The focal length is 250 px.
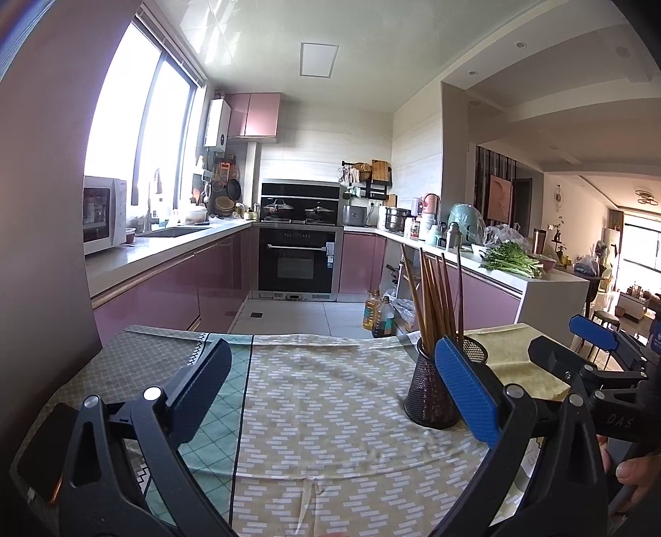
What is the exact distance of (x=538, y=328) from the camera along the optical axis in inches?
29.35

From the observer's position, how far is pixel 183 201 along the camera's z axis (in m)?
2.04

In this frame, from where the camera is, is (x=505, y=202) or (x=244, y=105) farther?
(x=505, y=202)

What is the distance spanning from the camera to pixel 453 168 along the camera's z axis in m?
1.82

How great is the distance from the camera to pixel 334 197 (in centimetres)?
283.9

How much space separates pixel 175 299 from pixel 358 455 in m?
0.90

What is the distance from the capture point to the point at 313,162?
283.8 centimetres

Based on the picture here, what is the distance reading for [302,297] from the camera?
261.6cm

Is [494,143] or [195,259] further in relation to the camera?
[494,143]

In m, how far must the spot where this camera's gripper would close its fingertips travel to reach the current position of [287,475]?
0.18

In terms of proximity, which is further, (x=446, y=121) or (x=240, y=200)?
(x=240, y=200)

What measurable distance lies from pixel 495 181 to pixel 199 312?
4.05 meters

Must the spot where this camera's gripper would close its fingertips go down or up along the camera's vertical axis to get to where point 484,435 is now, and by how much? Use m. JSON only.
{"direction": "down", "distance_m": 0.019}

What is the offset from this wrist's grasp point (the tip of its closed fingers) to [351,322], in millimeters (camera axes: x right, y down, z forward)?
(166, 458, 2110)

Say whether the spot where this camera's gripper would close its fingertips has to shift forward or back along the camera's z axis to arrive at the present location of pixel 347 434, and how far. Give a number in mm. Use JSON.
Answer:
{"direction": "forward", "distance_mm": 115}

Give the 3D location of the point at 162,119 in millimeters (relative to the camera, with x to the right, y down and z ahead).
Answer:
(-1386, -1193, 1452)

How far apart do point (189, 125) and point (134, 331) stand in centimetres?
233.4

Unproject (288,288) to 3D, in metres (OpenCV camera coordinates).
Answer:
(-0.465, 0.223, 2.596)

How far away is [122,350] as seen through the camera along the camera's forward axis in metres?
0.31

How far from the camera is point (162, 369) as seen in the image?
29.6 centimetres

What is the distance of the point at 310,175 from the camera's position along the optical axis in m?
2.87

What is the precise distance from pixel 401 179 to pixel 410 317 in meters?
1.64

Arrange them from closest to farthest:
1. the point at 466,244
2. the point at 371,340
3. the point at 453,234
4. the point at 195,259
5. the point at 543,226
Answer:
the point at 371,340 → the point at 195,259 → the point at 453,234 → the point at 466,244 → the point at 543,226

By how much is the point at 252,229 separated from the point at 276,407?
2.29 metres

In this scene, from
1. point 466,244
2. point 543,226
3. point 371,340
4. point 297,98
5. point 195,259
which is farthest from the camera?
point 543,226

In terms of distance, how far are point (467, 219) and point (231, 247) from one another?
1772mm

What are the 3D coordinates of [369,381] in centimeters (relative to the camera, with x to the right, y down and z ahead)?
(5.4, 16.6, 34.3)
